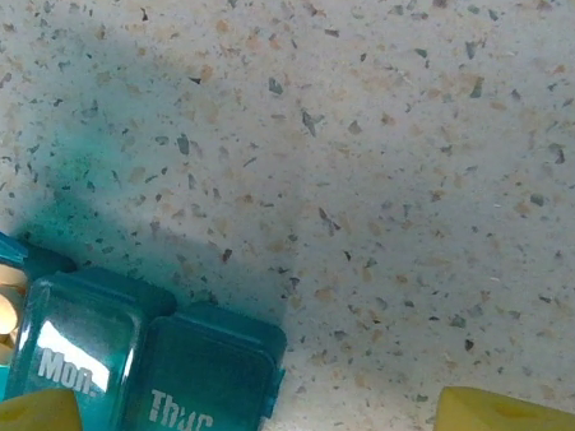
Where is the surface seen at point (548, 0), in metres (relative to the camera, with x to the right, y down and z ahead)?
(0.055, -0.046, 0.111)

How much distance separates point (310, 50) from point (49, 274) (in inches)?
3.15

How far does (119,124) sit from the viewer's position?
126mm

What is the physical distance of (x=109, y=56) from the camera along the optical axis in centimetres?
12.6

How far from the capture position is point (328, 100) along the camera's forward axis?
0.388ft

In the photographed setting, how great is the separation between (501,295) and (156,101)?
0.094 meters

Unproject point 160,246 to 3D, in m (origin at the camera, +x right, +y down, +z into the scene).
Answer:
(-0.033, 0.008, 0.125)

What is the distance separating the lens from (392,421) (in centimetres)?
11.9

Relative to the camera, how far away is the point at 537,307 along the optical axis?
113mm

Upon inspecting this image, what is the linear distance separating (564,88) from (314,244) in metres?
0.063

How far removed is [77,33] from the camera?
127 millimetres

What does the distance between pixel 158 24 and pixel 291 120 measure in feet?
0.137

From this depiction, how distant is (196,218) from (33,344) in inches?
1.87

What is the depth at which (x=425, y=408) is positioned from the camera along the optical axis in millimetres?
117

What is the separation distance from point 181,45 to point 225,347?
0.242 ft

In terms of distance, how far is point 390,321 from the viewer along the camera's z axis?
0.387 feet

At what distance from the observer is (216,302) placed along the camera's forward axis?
0.406ft

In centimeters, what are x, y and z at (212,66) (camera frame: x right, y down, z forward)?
(-1.9, -3.6, 12.2)
